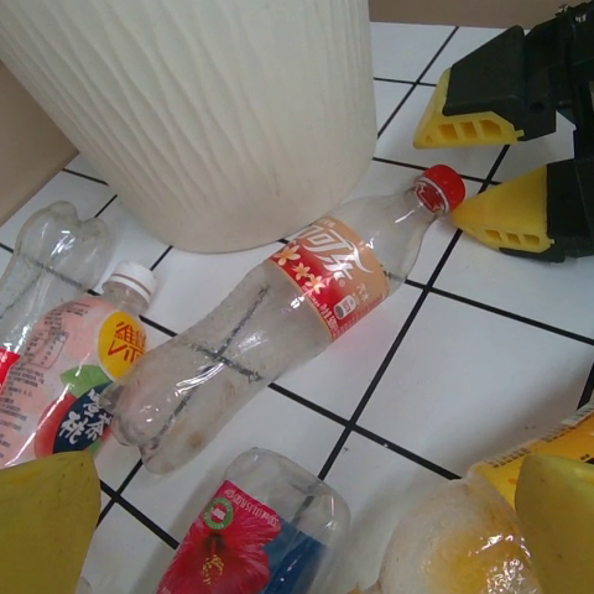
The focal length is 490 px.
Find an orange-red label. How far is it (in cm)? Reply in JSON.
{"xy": [339, 272], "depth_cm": 25.5}
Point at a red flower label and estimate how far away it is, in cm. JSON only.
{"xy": [220, 557], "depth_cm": 19.5}
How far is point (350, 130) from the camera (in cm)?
33.4
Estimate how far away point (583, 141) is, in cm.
23.0
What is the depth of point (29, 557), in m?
0.07
